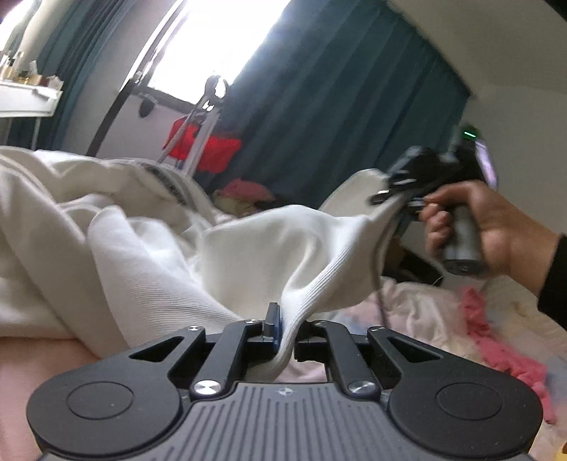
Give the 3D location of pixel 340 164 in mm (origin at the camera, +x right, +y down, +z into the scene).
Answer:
(383, -576, 1835)

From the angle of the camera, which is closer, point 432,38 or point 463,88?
point 432,38

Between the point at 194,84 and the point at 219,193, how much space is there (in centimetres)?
82.7

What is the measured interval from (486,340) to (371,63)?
1889 millimetres

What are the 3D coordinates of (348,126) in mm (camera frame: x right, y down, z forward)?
(440, -856, 1770)

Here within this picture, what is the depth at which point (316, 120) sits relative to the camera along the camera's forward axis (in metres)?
1.67

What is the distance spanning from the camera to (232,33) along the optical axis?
1379 millimetres

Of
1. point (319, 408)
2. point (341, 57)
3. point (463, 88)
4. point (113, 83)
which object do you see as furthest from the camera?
point (463, 88)

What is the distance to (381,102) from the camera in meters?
1.77

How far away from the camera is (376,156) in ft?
6.28

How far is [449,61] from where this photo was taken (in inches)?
67.66

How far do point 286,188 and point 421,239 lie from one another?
50.08 inches

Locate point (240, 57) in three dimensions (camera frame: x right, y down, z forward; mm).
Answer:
(-315, -1249, 1438)

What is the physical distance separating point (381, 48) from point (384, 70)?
18.9 centimetres

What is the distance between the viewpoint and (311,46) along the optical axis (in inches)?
55.84

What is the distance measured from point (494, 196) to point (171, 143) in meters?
1.19

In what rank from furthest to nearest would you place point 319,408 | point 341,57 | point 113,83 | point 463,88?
point 463,88, point 341,57, point 113,83, point 319,408

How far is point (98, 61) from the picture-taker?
1116mm

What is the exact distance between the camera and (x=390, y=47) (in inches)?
61.66

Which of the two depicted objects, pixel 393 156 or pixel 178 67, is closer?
pixel 178 67

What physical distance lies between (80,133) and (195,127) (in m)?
1.03

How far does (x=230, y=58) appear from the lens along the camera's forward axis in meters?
1.46

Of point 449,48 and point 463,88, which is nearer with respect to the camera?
point 449,48
